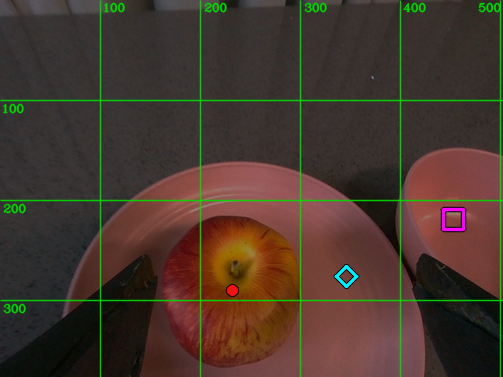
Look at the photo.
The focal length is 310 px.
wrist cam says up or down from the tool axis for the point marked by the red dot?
down
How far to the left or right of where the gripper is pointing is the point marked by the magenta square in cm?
15.7 to the right
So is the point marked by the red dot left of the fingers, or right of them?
left
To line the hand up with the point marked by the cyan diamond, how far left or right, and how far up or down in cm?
5.5 to the right, then 8.4 down
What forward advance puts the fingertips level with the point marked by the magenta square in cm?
13.3
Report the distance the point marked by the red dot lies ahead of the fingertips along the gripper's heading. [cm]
1.8
